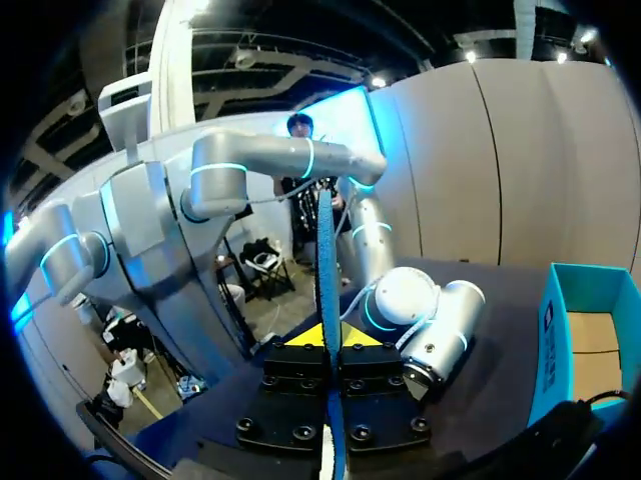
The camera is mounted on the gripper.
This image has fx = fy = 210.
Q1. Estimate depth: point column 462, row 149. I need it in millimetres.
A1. 1282 millimetres

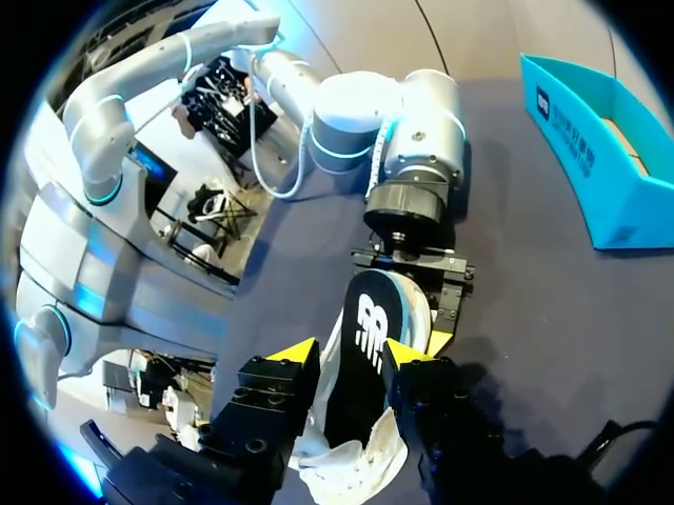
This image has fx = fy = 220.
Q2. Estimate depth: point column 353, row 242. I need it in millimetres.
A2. 348 millimetres

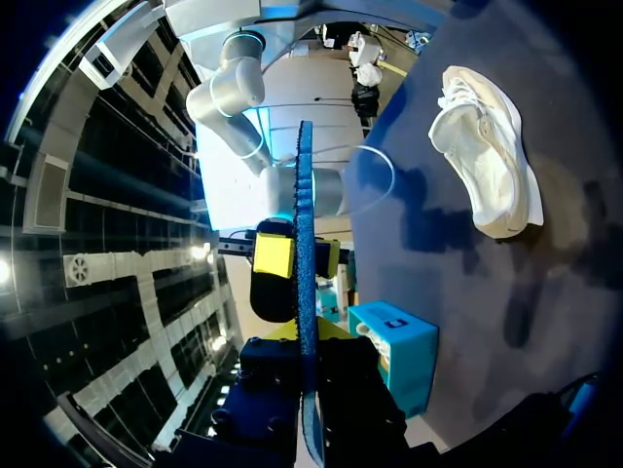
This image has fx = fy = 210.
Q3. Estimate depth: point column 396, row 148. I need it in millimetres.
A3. 526 millimetres

